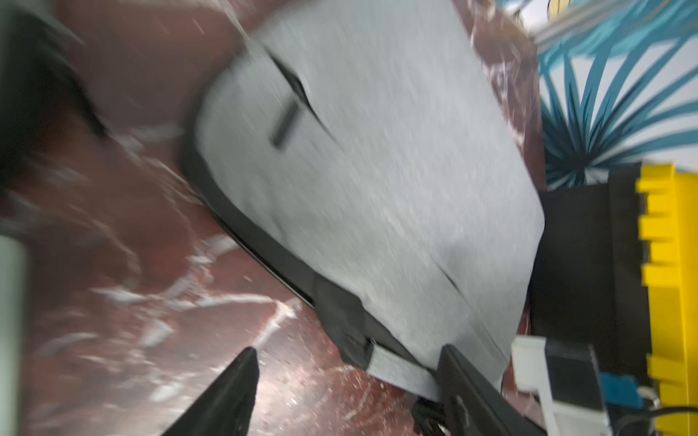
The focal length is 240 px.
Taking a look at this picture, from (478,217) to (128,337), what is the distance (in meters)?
0.28

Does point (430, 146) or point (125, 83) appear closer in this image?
point (125, 83)

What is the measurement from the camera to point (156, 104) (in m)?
0.14

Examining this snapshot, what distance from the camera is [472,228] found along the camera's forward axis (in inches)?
9.53

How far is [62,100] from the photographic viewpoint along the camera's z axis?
118 millimetres

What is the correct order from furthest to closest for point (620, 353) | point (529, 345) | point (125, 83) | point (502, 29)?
point (502, 29), point (620, 353), point (529, 345), point (125, 83)

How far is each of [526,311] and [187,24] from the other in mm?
540

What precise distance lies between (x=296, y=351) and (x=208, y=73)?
7.34 inches

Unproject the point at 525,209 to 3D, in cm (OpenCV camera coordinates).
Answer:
(24.0, -1.0, 32.9)

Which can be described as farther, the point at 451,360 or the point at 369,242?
the point at 369,242

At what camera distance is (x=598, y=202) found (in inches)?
13.56

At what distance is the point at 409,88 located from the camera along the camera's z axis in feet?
0.65

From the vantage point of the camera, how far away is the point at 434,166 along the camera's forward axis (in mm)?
212

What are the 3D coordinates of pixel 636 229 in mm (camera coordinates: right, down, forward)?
(363, 15, 307)

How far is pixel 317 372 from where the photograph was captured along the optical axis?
189 millimetres

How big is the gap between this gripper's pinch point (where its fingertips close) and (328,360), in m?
0.11

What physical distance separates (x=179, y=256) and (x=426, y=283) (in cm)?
17.8

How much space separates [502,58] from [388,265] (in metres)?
0.42

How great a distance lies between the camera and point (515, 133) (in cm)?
41.7

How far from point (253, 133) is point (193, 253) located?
2.98 inches

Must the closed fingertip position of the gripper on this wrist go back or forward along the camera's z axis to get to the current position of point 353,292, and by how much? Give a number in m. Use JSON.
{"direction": "forward", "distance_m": 0.074}

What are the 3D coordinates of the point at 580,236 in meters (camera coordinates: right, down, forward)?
(0.344, 0.026, 0.361)

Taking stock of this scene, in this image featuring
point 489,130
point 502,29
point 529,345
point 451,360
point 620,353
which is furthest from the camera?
point 502,29

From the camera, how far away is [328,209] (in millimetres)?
159

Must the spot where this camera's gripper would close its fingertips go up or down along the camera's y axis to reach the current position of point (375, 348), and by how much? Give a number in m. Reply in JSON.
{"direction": "down", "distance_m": 0.039}

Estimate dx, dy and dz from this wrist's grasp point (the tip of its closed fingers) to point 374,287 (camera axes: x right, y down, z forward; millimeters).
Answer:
(19, -3, 82)
